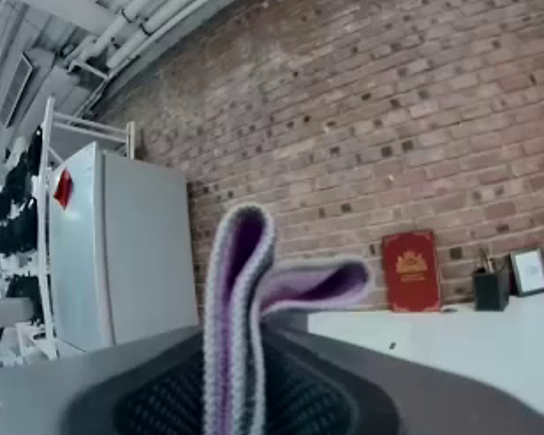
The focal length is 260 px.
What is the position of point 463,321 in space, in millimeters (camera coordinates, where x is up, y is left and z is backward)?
(-304, -552, -666)

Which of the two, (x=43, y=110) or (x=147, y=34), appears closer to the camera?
(x=147, y=34)

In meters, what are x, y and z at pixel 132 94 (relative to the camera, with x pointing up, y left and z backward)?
(1.005, 1.132, -1.852)

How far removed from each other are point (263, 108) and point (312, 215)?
58.9cm

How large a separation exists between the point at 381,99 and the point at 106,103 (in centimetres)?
237.5

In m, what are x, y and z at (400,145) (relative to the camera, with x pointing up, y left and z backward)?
(0.268, -0.495, -0.948)

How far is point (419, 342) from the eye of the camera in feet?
2.034

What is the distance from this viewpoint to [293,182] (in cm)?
115.8

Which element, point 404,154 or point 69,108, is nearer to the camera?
point 404,154

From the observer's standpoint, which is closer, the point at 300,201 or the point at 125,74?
the point at 300,201

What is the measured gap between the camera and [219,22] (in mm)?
1433

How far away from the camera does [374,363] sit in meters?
0.078

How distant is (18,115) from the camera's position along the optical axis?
1.984 metres

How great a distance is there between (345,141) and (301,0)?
855mm

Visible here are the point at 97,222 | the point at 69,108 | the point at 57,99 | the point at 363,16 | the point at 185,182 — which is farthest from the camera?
the point at 69,108

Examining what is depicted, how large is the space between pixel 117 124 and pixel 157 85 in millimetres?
573

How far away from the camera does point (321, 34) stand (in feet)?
3.623

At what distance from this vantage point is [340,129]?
1.063 meters

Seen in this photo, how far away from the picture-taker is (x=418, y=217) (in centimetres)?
91.8

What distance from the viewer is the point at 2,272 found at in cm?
148.5

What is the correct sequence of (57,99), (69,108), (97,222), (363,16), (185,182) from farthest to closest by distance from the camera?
(69,108)
(57,99)
(185,182)
(363,16)
(97,222)

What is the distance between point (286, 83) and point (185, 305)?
1.198m

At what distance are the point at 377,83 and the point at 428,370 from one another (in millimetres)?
1160
